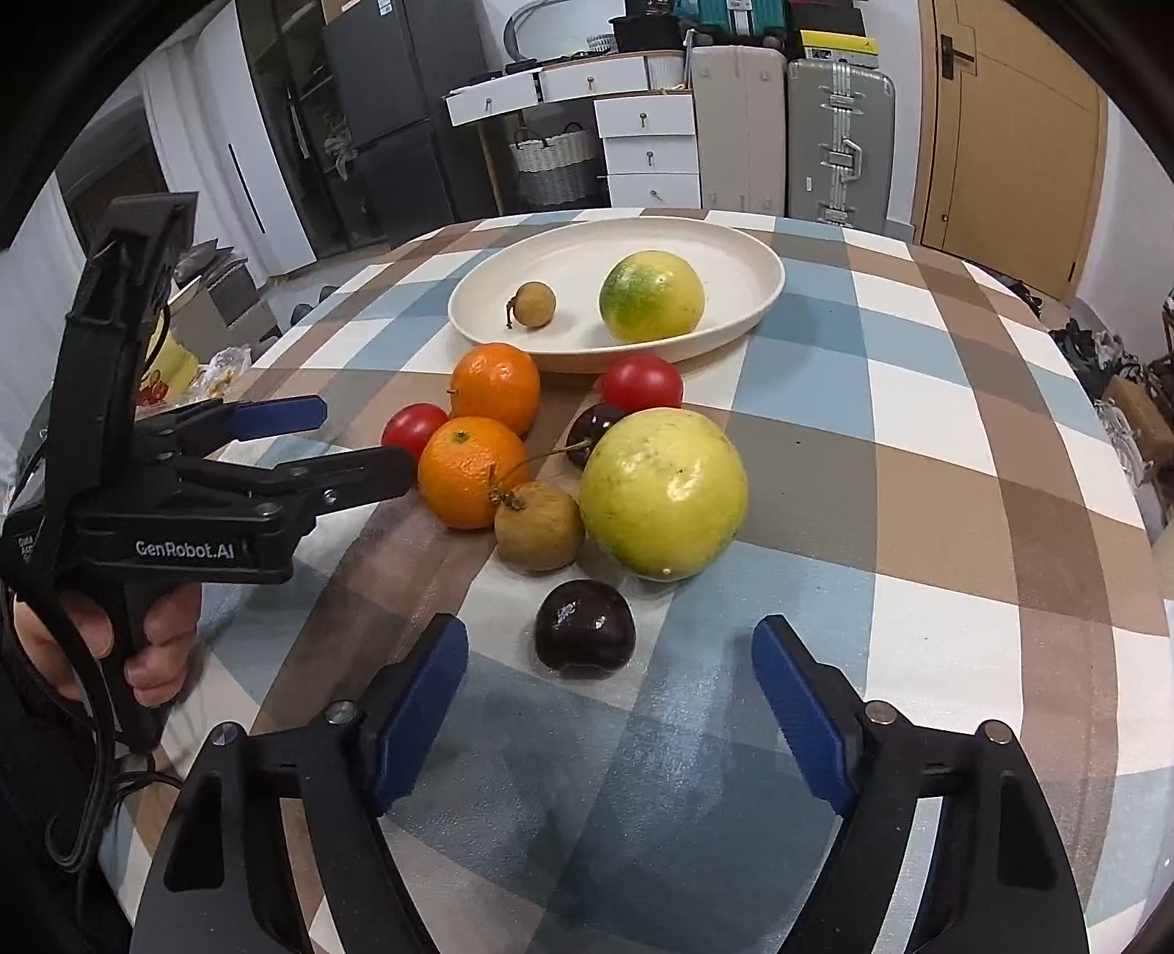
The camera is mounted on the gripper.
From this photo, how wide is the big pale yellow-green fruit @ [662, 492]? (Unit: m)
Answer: Approximately 0.044 m
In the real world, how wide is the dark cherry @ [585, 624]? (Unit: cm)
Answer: Approximately 2.6 cm
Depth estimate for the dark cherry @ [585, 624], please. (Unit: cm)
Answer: Approximately 11.1 cm
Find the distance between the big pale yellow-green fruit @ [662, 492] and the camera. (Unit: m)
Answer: Approximately 0.108 m
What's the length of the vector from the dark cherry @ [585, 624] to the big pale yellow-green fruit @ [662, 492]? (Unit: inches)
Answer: Approximately 1.5 in
